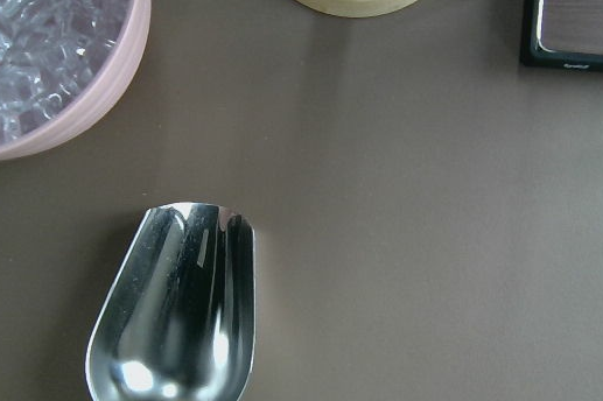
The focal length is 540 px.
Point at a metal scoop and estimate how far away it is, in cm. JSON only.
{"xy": [180, 321], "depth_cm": 33.9}
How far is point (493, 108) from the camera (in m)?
0.361
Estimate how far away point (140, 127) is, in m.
0.363
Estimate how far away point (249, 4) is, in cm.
36.5
